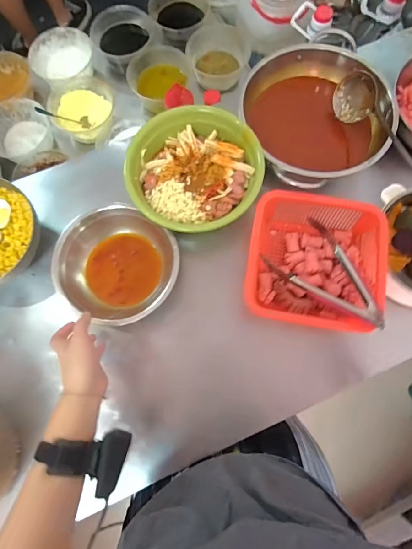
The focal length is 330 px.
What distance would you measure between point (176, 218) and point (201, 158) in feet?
0.405

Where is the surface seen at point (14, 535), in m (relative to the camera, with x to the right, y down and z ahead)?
(-0.182, 0.249, 0.318)

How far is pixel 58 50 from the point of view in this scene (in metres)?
0.911

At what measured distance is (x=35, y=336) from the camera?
2.000 feet

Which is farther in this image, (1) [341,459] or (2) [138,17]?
(1) [341,459]

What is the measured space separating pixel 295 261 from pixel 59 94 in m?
0.745

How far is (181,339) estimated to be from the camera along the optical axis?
1.894 feet

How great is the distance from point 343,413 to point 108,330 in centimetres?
114.5

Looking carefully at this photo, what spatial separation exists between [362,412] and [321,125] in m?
1.106

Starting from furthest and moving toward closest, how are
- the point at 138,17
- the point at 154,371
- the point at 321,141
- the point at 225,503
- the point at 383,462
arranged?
the point at 383,462 > the point at 138,17 > the point at 321,141 > the point at 154,371 > the point at 225,503

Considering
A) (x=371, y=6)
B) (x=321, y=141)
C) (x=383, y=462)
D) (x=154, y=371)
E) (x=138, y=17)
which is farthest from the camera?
(x=383, y=462)

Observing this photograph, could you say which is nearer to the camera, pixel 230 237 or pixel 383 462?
pixel 230 237

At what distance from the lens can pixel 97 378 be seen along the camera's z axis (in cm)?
42.5

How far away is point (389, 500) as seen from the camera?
1.145 metres

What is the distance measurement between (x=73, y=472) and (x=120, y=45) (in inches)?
40.93

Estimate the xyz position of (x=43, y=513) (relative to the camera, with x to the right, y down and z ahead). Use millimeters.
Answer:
(-165, 242, 338)

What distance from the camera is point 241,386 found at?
56.3 cm

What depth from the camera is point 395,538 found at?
36.95 inches

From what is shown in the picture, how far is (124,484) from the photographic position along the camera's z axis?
19.92 inches

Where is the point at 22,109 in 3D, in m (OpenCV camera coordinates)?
(-0.465, -0.419, 0.844)

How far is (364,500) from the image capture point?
3.902 feet

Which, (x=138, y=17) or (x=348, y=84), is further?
(x=138, y=17)

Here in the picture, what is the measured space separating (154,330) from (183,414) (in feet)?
0.482
